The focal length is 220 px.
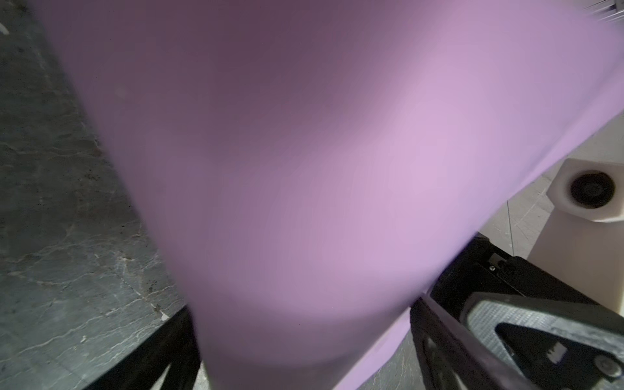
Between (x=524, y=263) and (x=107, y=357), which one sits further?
(x=524, y=263)

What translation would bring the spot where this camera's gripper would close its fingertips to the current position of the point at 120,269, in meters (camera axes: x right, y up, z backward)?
(-0.113, 0.004, -0.035)

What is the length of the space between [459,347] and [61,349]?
0.18m

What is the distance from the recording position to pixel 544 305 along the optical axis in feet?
0.33

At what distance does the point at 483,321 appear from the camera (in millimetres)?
100

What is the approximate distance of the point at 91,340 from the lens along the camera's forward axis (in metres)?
0.12

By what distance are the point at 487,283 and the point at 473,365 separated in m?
0.15

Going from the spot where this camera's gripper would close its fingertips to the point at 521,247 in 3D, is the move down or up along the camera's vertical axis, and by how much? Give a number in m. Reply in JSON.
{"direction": "down", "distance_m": 0.093}

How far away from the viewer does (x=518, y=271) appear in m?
0.15

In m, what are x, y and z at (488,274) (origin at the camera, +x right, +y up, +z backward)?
(0.142, -0.067, -0.174)

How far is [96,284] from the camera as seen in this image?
0.12 meters

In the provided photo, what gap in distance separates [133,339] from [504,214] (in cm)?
73.4

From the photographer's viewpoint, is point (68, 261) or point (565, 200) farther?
point (565, 200)

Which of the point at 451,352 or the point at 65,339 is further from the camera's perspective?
the point at 65,339

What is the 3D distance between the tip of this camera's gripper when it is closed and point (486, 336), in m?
0.08

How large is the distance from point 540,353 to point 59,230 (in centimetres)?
25.7

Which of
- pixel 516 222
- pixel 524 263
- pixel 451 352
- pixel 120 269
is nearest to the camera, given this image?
pixel 451 352

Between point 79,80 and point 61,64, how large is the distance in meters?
0.01

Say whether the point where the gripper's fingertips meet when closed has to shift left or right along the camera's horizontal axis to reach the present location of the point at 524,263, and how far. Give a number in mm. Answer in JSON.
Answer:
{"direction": "right", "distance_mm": 152}

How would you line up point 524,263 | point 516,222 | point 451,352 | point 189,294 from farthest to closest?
point 516,222, point 524,263, point 189,294, point 451,352

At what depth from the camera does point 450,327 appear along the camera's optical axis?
74mm

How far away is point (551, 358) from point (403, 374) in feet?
1.31

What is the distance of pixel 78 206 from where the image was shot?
0.12 m

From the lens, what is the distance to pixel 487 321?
0.327ft

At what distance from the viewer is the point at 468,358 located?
0.06 metres

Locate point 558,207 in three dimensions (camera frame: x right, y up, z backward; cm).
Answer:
(16.7, -1.4, -14.6)

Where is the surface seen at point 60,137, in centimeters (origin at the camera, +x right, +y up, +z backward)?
(-13.4, 2.4, -11.6)
